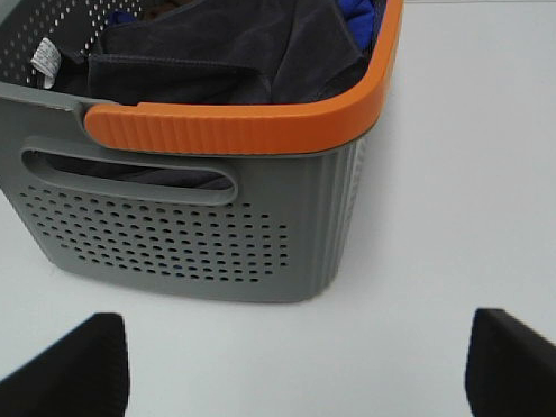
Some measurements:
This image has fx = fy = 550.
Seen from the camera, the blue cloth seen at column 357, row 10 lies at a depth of fifty-one centimetres.
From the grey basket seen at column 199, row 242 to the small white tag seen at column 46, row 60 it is nineteen centimetres.
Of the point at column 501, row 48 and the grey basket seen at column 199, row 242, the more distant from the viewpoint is the point at column 501, row 48.
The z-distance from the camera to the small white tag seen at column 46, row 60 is forty-one centimetres.
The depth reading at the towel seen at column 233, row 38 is fifty-four centimetres.
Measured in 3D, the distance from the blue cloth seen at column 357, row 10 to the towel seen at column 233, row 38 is twelve centimetres.
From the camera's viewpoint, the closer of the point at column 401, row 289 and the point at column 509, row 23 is the point at column 401, row 289.
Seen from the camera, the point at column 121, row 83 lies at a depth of forty centimetres.
